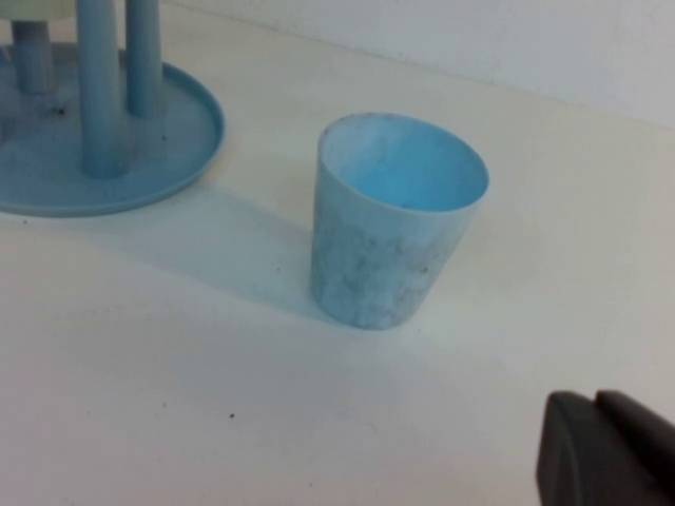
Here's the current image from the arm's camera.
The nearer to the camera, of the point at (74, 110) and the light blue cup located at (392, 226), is the light blue cup located at (392, 226).
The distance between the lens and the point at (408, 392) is 12 in.
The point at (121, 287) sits 13 in from the camera.
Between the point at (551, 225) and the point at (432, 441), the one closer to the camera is the point at (432, 441).
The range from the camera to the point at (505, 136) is 20 in.
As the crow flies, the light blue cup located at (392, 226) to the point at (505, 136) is 11 in.
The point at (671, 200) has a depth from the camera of 19 in.
